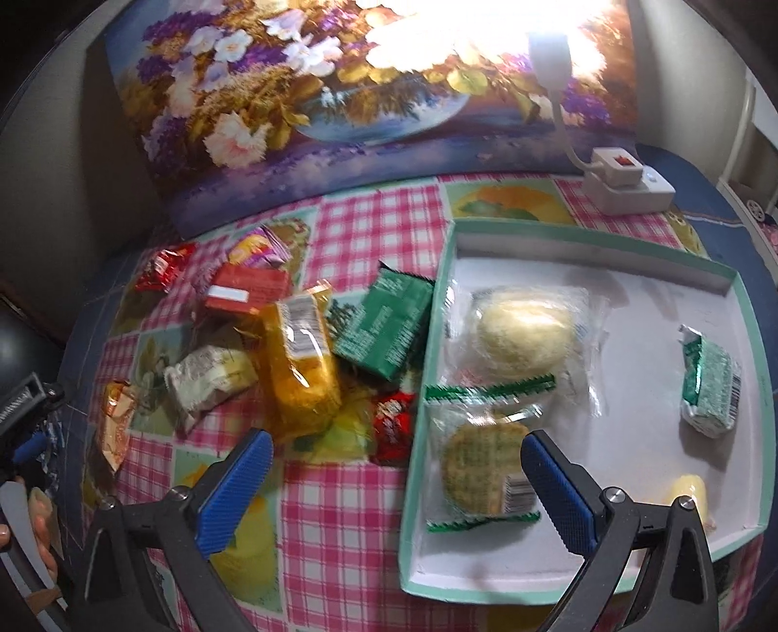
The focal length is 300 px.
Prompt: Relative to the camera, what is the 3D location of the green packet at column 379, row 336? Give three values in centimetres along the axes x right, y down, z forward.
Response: [-0.9, -0.4, 17.6]

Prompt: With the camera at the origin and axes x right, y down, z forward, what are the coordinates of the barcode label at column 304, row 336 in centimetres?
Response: [-5.0, -0.3, 16.2]

